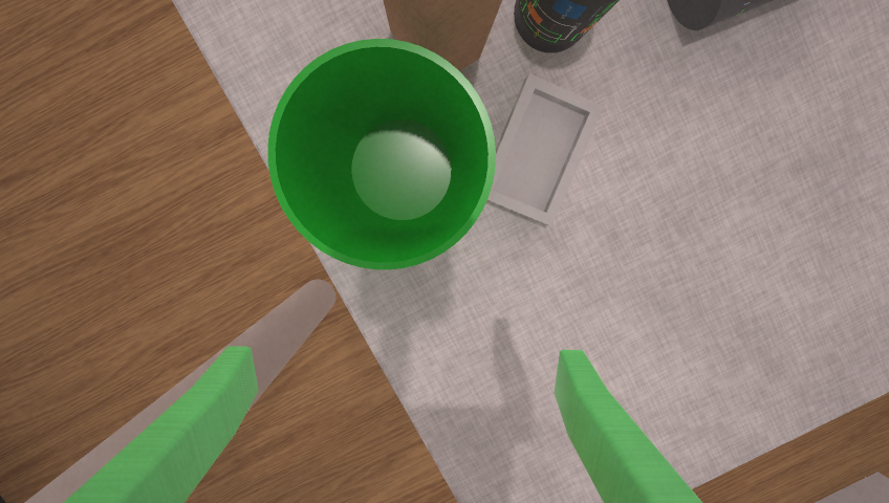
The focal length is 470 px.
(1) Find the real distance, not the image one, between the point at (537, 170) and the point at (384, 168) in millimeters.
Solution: 89mm
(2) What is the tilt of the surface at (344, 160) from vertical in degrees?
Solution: 7°
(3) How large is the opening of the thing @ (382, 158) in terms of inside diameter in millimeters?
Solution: 72mm
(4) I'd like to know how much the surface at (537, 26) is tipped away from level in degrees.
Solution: 90°
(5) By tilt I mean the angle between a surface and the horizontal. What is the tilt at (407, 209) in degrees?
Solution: 0°
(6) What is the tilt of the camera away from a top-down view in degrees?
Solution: 8°
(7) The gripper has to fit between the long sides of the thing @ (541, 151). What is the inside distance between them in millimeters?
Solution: 34mm
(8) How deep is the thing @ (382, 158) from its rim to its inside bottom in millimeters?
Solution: 113mm
